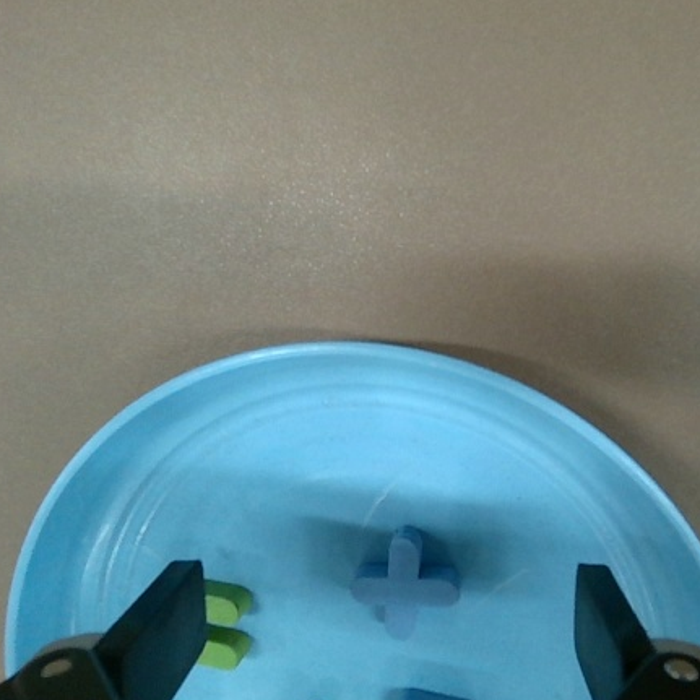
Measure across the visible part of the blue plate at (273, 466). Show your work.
True span ≈ 17.2 cm
Edges: (25, 543), (699, 543)
Apparent span = 699 − 25 = 674 px
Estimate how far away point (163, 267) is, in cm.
18.0
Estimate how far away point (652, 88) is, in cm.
15.8
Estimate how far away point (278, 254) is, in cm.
17.5
